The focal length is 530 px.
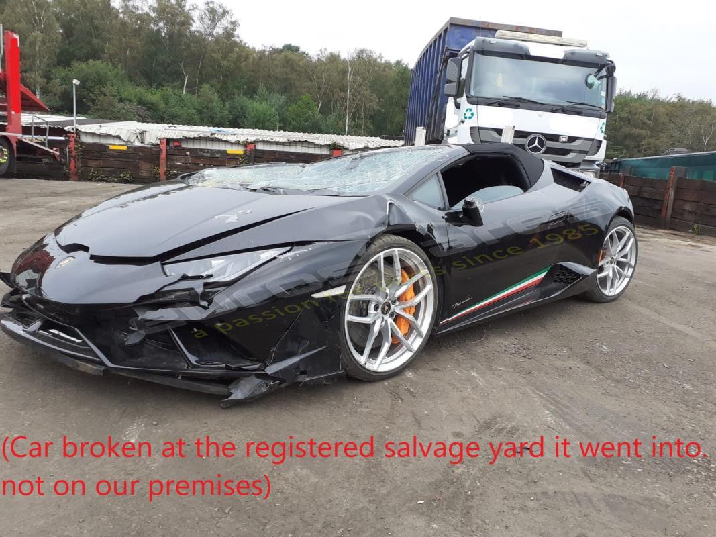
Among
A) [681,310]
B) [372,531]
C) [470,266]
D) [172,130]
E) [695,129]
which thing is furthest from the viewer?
[695,129]

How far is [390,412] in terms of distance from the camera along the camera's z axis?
2262 millimetres

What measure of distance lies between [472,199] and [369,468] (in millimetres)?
1522

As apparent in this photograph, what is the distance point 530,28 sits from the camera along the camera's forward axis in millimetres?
9260

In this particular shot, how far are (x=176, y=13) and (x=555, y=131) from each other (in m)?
62.1

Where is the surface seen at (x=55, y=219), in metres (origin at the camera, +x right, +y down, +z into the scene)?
(-3.78, -0.61, 6.65)

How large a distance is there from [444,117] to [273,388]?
7.22m

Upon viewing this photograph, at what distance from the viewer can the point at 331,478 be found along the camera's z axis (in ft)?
5.95

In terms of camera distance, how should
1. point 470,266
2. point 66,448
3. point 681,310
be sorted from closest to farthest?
point 66,448, point 470,266, point 681,310

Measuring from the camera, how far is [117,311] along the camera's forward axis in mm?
1972

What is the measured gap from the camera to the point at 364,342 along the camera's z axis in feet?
8.44

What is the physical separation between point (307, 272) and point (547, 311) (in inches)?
91.7

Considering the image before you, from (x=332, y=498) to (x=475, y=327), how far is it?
1914 millimetres

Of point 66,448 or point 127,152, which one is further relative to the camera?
point 127,152

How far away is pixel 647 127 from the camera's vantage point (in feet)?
187

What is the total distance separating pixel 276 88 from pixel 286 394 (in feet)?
225

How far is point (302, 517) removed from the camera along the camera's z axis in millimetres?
1619

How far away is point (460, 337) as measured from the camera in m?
3.21

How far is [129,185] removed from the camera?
1325 cm

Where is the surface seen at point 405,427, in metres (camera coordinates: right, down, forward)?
(0.19, 0.64, 2.16)

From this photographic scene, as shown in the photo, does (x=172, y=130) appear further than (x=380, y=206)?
Yes

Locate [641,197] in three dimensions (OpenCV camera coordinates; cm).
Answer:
(594, -150, 1116)

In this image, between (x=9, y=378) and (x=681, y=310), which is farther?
(x=681, y=310)
